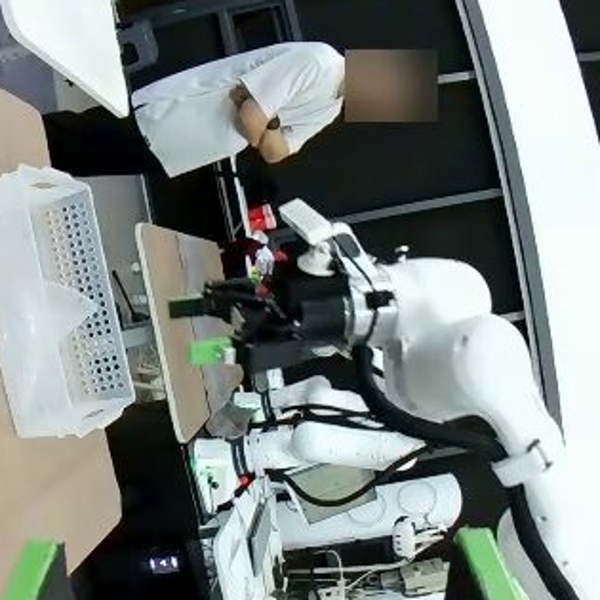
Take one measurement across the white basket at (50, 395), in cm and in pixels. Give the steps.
True size ≈ 28.4 cm
Opposite edges: (20, 168), (78, 434)
Size in pixels = √((78 - 20)² + (434 - 168)²) = 272 px
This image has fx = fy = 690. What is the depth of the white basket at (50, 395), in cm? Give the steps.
Depth = focal length · true size / size in pixels = 690 · 28.4 / 272 = 72.0 cm
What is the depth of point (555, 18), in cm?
405.6
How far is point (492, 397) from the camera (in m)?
0.665
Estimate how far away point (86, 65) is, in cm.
114.6
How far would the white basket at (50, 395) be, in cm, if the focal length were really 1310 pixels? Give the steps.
Depth = focal length · true size / size in pixels = 1310 · 28.4 / 272 = 136.8 cm
